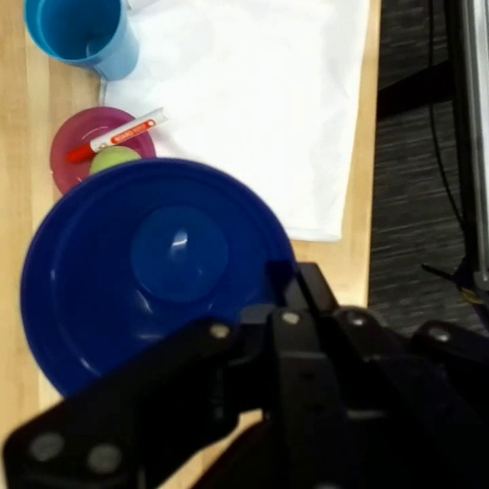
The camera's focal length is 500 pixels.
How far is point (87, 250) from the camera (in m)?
0.198
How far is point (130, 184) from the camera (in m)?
0.194
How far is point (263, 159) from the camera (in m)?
0.601
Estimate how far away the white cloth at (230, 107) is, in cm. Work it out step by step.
Actual size ≈ 30.4 cm
Endpoints: (101, 92), (355, 122)
Apparent size = √((355 - 101)² + (122 - 92)²) = 256 px
Depth = focal length × actual size / apparent size = 500 × 30.4 / 256 = 59.4 cm
